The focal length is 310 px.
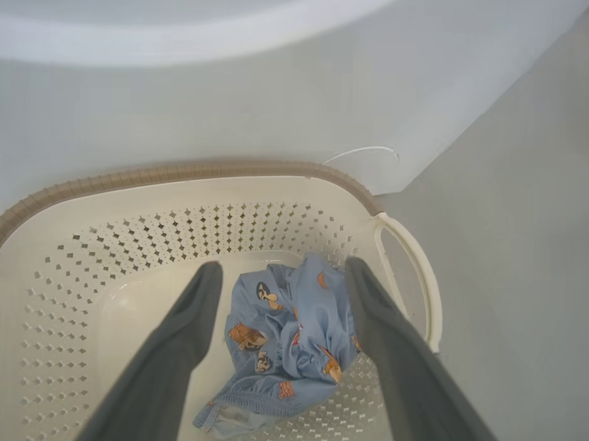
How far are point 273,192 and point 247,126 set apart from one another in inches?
2.71

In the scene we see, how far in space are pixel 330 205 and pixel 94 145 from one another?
0.184 metres

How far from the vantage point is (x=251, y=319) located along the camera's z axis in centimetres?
32.7

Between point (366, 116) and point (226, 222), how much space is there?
0.522ft

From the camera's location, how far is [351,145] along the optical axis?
0.912ft

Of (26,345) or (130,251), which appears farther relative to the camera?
(130,251)

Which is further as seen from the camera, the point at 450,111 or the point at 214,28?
the point at 450,111

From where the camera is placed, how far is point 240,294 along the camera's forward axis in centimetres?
33.8

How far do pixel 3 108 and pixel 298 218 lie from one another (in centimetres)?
22.5

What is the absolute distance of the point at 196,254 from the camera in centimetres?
33.5

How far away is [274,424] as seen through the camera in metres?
0.277

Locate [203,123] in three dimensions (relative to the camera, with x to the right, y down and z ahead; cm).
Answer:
(-6.3, -6.6, 20.8)

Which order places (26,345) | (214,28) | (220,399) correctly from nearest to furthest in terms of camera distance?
(214,28)
(26,345)
(220,399)

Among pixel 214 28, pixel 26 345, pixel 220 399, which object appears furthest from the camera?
pixel 220 399

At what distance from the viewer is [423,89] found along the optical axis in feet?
0.764

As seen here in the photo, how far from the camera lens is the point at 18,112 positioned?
0.533ft

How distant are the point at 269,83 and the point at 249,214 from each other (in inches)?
5.19

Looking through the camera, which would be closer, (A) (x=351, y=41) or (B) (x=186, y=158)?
(A) (x=351, y=41)

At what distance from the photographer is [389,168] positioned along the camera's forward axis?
13.68 inches

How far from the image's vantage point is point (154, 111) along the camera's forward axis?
18.8 cm

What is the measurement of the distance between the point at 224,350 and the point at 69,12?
297mm

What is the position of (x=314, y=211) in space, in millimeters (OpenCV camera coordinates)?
(18, -8, 287)

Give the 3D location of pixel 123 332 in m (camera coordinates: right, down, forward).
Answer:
(-0.172, 0.113, 0.308)
